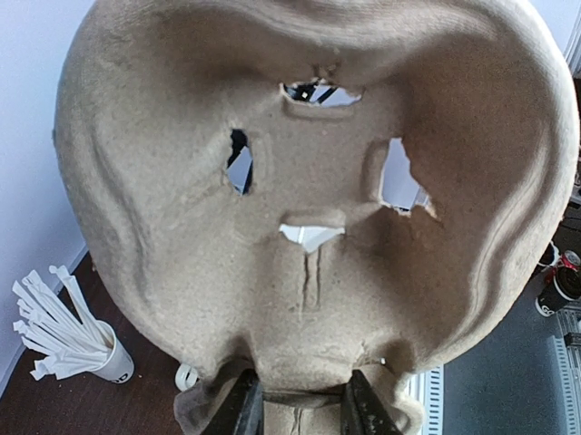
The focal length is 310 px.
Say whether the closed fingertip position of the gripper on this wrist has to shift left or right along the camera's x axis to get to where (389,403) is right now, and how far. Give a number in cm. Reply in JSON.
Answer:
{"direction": "right", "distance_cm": 2.9}

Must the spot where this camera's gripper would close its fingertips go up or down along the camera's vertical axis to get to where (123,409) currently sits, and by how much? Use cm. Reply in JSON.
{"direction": "down", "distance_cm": 26.3}

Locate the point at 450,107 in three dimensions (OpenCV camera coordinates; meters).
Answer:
(0.035, -0.027, 0.061)

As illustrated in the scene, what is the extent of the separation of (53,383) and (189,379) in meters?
0.30

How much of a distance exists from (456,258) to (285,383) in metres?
0.06

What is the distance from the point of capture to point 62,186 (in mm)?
550

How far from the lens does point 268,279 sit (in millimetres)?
89

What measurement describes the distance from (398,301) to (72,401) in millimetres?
614

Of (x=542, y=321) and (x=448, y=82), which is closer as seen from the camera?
(x=448, y=82)

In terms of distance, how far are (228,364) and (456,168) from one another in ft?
0.27

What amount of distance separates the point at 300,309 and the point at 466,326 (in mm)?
45

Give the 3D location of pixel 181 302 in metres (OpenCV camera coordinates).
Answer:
(-0.031, 0.020, 0.075)

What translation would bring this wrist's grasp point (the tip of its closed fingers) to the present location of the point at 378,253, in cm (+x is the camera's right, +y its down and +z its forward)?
(2.4, -4.5, 0.1)

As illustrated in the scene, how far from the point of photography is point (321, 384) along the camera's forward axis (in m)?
0.08

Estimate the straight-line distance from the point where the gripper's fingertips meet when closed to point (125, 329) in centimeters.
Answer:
55.8

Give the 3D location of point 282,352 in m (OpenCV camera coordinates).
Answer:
(-0.004, 0.034, 0.078)

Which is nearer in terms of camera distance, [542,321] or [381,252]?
[381,252]

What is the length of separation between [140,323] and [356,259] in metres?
0.07

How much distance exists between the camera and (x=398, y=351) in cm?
8.1

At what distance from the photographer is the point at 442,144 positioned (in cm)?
6.7

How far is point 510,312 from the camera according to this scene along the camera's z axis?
1.922ft

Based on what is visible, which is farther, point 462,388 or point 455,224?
point 462,388

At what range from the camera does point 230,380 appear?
0.09 m

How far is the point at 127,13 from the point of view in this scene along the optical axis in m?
0.04

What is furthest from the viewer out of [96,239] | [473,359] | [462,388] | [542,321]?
[542,321]

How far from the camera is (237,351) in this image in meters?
0.08

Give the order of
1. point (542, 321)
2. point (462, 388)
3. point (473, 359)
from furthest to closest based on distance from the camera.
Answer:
point (542, 321) → point (473, 359) → point (462, 388)
